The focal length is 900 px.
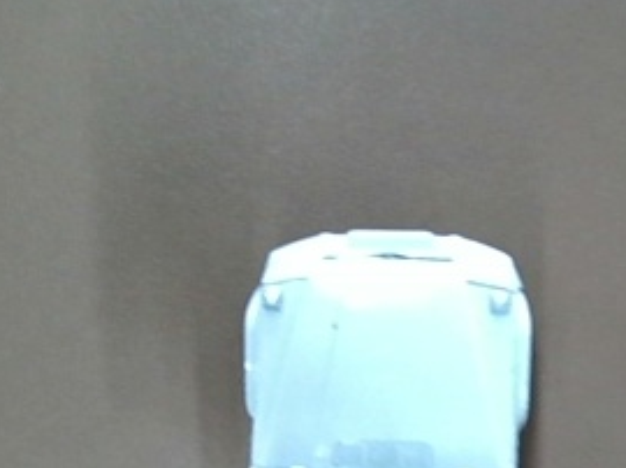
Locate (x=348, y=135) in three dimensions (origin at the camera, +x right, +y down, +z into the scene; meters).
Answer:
(0.007, -0.019, 0.179)

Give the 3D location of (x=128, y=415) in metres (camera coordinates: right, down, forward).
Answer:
(-0.037, 0.038, 0.188)

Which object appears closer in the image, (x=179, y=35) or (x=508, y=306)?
(x=508, y=306)

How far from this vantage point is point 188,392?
7.34 inches

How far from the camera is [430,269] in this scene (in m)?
0.15

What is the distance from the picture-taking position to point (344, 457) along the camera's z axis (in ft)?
0.48

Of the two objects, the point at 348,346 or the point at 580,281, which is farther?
the point at 580,281

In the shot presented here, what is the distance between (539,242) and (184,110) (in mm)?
74

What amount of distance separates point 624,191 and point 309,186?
2.45 inches

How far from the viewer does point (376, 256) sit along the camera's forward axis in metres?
0.16

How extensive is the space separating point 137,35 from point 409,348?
82 millimetres

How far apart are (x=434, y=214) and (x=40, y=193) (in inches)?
3.06

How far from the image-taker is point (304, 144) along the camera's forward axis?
0.18m

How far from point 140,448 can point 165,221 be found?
0.05 m

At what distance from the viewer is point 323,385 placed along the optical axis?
150mm

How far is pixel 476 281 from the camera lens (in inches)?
6.04

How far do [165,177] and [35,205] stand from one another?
0.03 metres

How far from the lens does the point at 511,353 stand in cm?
15.3

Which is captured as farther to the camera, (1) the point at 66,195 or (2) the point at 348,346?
(1) the point at 66,195

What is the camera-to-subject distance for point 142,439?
0.618 feet

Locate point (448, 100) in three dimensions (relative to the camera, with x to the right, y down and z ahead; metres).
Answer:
(0.027, -0.026, 0.176)
